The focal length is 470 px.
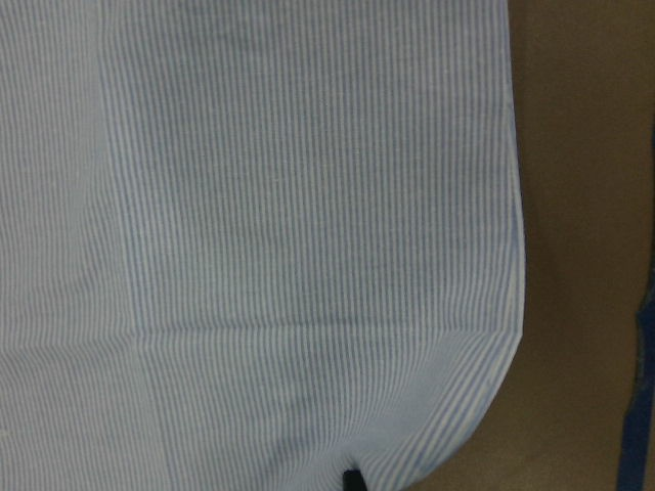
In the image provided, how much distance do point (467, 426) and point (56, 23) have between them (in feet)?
0.709

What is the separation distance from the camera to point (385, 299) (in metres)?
0.186

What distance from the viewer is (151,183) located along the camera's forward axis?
190 mm

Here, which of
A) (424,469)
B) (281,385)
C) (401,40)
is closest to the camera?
(424,469)

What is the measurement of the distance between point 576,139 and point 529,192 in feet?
0.082

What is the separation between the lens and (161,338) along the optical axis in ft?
0.649

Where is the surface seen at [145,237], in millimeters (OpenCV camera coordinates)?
(-75, -3, 193)

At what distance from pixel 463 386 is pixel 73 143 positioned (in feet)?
0.585

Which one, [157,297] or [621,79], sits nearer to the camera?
[621,79]

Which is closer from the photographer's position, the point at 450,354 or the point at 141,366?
the point at 450,354

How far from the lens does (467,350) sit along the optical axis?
17.6cm

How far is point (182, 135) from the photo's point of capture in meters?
0.187

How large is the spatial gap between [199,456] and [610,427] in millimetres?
168

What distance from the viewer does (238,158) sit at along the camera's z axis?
7.33 inches

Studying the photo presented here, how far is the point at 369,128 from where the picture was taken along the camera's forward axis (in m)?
0.179

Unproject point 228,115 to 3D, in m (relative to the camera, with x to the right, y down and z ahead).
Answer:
(-0.039, -0.050, 0.185)

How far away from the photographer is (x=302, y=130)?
0.599 ft

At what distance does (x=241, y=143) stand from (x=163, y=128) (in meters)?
0.032

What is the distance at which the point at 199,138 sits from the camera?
18.7cm

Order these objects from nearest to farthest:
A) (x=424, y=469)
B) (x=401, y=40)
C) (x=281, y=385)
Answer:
(x=424, y=469), (x=401, y=40), (x=281, y=385)

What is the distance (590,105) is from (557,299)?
0.072 meters

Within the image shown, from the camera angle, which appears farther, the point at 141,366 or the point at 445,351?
the point at 141,366

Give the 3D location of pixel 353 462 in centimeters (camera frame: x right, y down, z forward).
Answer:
(0.8, 7.4, 16.1)
